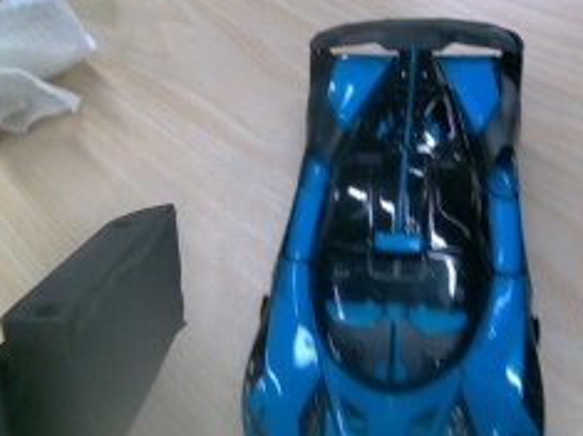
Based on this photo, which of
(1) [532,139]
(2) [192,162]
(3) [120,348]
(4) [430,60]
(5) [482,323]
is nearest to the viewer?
(3) [120,348]

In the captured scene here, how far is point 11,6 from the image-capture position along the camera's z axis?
0.671ft

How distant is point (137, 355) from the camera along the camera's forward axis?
0.276 ft

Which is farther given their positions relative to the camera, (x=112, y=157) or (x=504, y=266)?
(x=112, y=157)

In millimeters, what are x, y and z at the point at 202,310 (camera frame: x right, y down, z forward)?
(-26, 27, 164)

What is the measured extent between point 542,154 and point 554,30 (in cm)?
6.8

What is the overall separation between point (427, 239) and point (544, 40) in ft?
0.422

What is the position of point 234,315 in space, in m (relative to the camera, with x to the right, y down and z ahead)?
(-0.016, 0.029, 0.161)

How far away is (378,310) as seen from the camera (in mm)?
120

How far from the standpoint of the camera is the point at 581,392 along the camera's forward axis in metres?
0.131

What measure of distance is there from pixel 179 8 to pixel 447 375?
0.214 m

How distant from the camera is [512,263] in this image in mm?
117

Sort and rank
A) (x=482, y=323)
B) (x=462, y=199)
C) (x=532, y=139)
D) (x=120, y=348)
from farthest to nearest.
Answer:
1. (x=532, y=139)
2. (x=462, y=199)
3. (x=482, y=323)
4. (x=120, y=348)

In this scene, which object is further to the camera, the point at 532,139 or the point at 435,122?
the point at 532,139

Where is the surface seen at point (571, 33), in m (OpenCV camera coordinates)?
(0.113, -0.074, 0.205)

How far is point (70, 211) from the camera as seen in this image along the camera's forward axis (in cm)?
19.5

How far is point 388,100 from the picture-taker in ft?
0.491

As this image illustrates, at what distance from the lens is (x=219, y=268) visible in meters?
0.171

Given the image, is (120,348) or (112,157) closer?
(120,348)

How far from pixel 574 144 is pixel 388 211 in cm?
8.6

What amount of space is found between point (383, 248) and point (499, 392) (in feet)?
0.140

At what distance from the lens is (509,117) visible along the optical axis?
0.145 m

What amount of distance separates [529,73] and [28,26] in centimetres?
19.0
